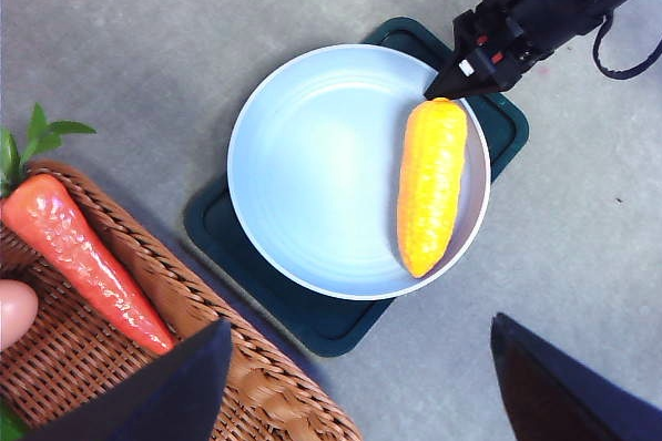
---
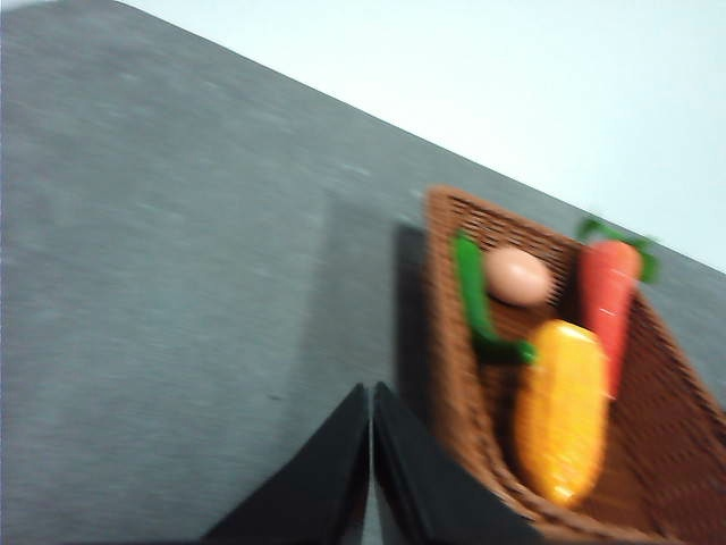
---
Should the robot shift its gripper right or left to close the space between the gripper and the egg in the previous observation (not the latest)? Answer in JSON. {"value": "left"}
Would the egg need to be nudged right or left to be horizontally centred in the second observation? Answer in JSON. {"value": "left"}
